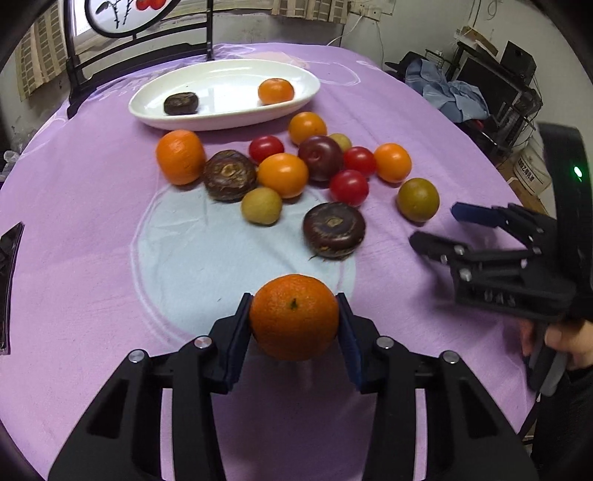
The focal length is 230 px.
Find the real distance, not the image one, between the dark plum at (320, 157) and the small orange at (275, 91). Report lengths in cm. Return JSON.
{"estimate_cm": 12.2}

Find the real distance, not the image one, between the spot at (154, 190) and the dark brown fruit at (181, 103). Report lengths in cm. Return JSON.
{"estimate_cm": 11.4}

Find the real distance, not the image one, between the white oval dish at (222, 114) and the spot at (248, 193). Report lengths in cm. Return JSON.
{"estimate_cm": 8.6}

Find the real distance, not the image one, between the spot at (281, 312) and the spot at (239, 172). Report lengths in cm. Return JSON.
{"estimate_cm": 10.9}

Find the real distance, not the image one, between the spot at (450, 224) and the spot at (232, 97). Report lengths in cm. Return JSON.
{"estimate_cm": 30.3}

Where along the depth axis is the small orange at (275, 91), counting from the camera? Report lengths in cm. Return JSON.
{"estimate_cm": 21.3}

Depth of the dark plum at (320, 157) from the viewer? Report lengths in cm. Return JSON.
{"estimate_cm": 16.4}

